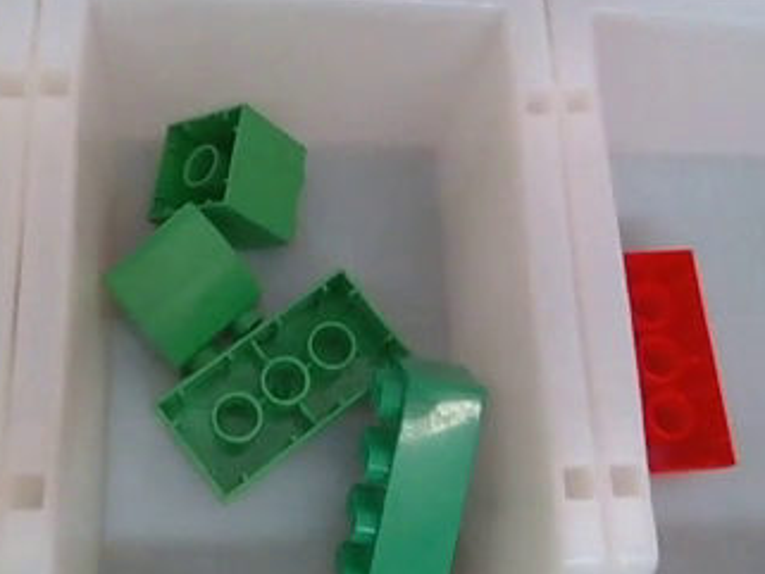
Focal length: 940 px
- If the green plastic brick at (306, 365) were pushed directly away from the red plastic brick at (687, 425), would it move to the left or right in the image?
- Left
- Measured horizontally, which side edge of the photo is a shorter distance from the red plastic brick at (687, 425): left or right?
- Right
